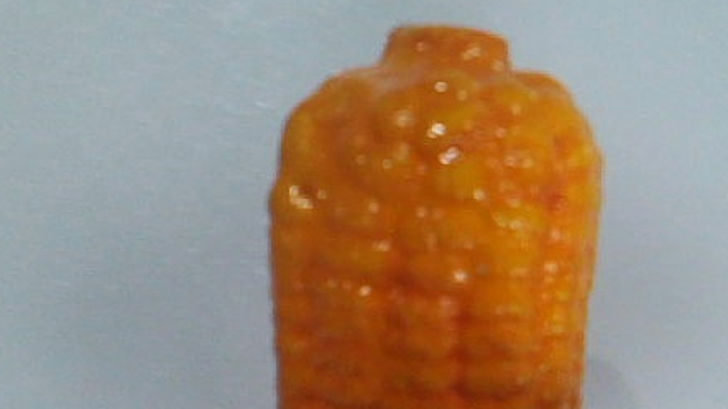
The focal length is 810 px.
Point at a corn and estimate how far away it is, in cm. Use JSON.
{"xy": [436, 193], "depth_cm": 9.0}
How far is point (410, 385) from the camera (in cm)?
9.3
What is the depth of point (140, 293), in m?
0.20
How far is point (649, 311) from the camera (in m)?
0.19
